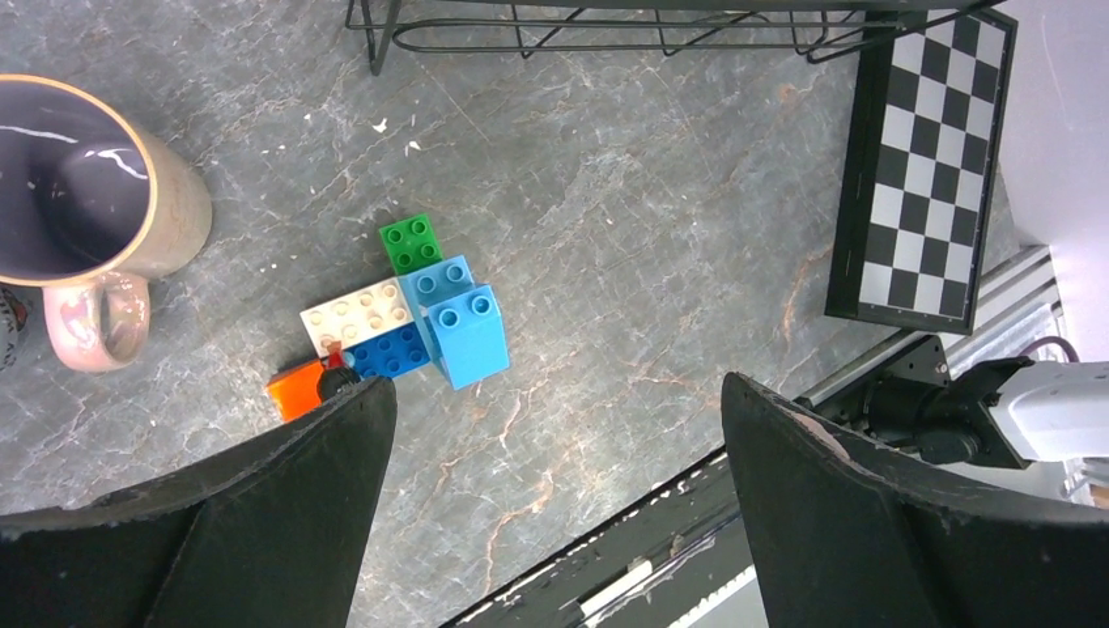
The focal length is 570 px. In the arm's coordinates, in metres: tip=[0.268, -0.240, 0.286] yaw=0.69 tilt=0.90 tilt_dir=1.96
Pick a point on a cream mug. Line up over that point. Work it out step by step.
Cream mug: pixel (105, 203)
Where the gripper would land: (463, 347)
Error right in the picture ≈ -0.186 m
Error up in the picture ≈ 0.081 m
Picture right, in the arm's axes = (cos(yaw), sin(yaw)) = (cos(0.69), sin(0.69)) = (0.771, 0.637)
Picture up, in the arm's axes = (-sin(yaw), cos(yaw)) = (-0.637, 0.771)
Move = error right × picture right + error up × picture up = -0.186 × (0.771, 0.637) + 0.081 × (-0.637, 0.771) = (-0.195, -0.056) m
Goal = tip + move = (0.268, -0.240) + (-0.195, -0.056) = (0.073, -0.296) m
Length of the move = √((-0.195)² + (-0.056)²) = 0.203 m
Lined up already (within 0.02 m)? 0.203 ≥ 0.02, so no
